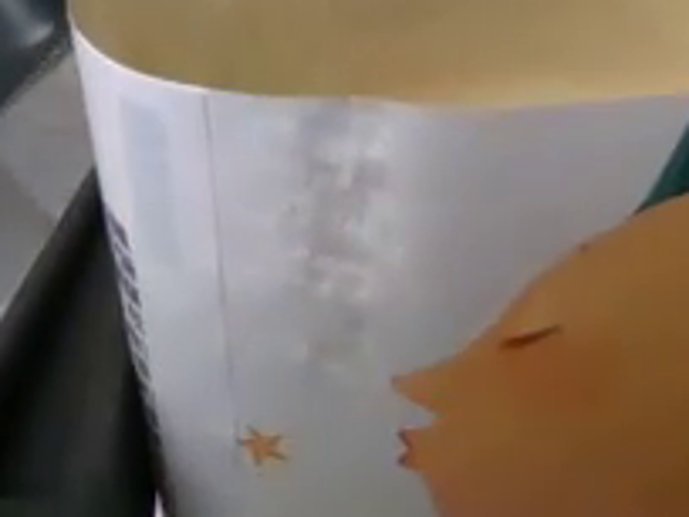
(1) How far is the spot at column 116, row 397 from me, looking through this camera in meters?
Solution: The camera is 0.088 m from the spot at column 116, row 397.
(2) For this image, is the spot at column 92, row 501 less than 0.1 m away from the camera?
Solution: Yes.
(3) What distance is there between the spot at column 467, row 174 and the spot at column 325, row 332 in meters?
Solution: It comes to 0.016 m.
